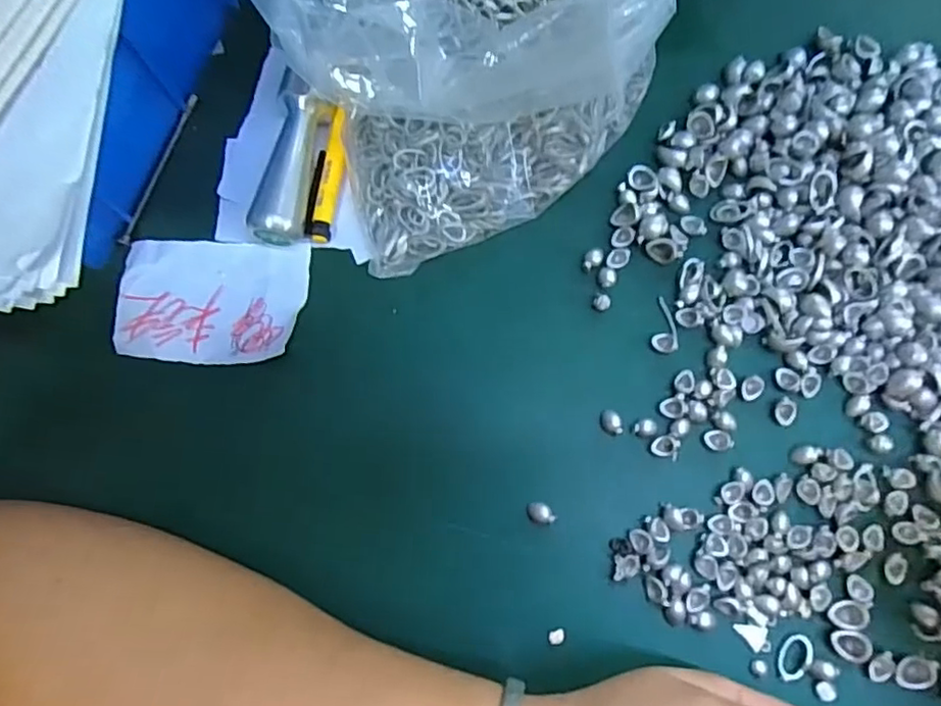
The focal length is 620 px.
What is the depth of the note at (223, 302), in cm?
25.3
